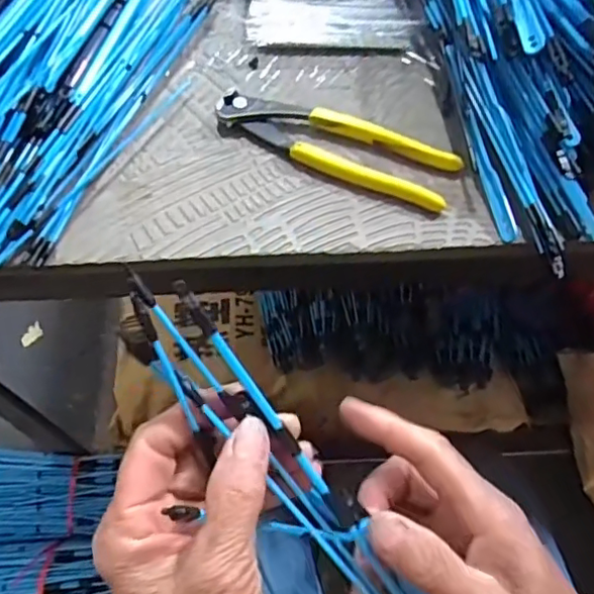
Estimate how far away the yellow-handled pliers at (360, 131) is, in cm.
41.1
